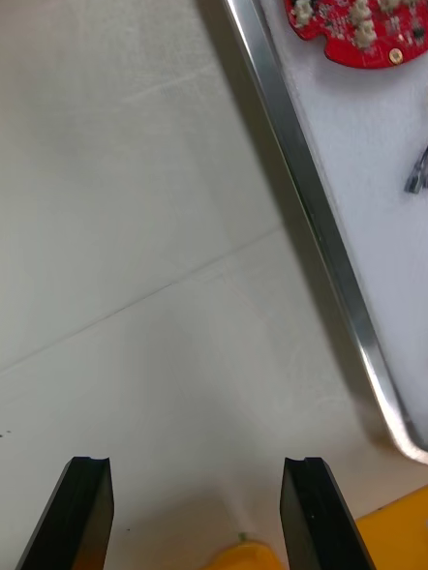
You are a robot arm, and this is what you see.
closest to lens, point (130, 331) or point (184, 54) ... point (184, 54)
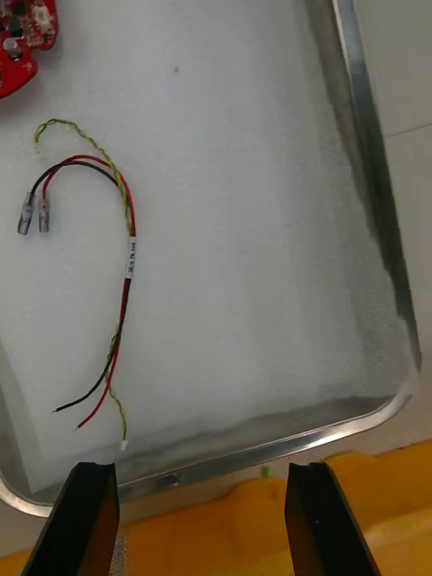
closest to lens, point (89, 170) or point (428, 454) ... point (89, 170)
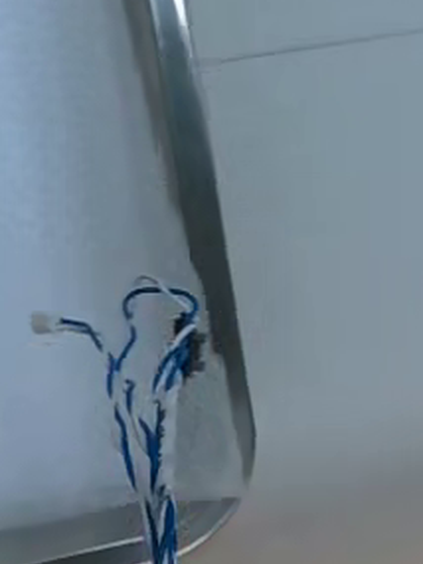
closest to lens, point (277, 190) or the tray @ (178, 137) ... the tray @ (178, 137)
